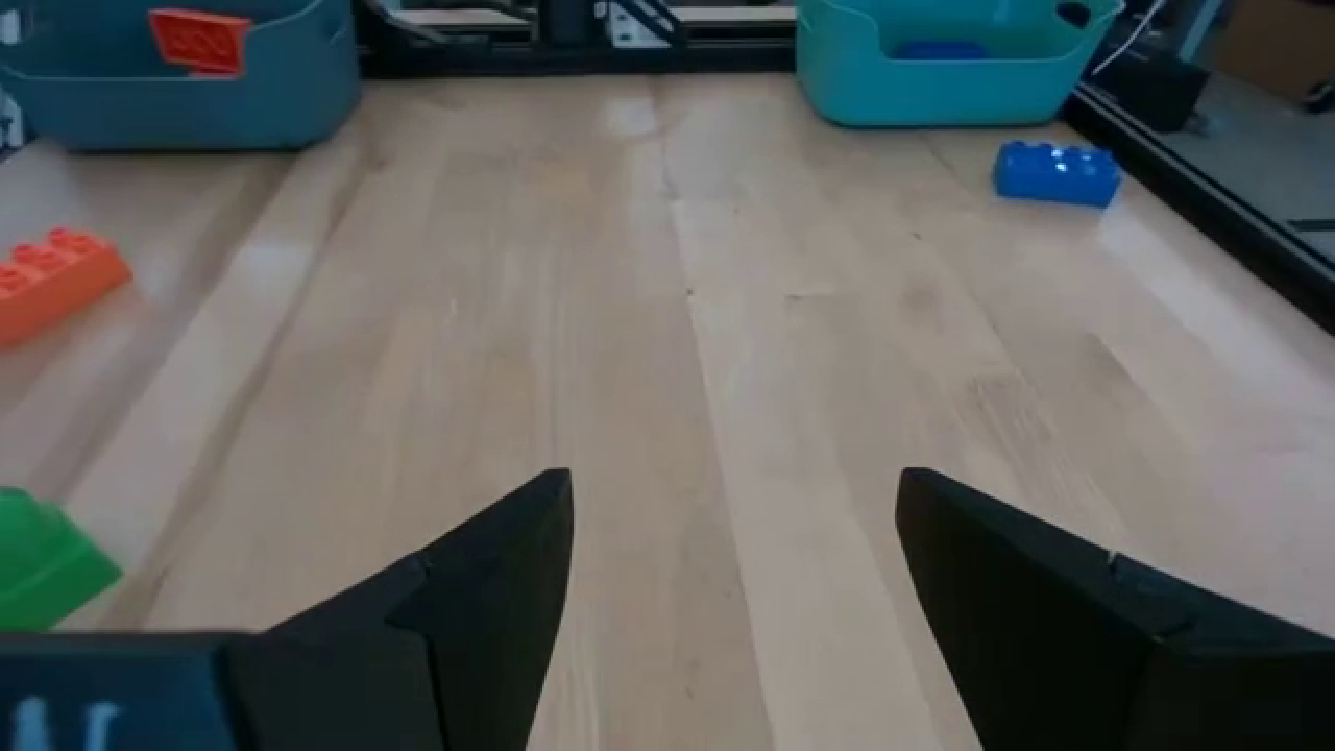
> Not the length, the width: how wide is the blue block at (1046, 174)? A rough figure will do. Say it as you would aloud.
three centimetres
